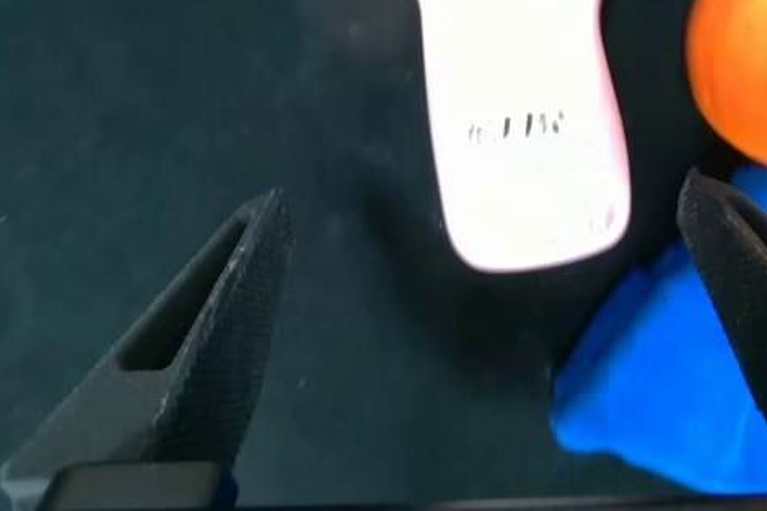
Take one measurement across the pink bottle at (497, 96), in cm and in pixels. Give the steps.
Physical size ~ 4.7 cm
Edges: (428, 101), (613, 89)
Apparent size = sqrt((613 - 428)**2 + (101 - 89)**2) = 185 px
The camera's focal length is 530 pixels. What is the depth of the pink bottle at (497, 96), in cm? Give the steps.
Depth = focal length * physical size / apparent size = 530 * 4.7 / 185 = 13.5 cm
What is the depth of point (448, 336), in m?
0.189
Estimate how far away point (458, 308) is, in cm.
18.5
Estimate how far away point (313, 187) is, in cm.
16.7
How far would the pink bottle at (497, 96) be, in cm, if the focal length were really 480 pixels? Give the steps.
Depth = focal length * physical size / apparent size = 480 * 4.7 / 185 = 12.2 cm
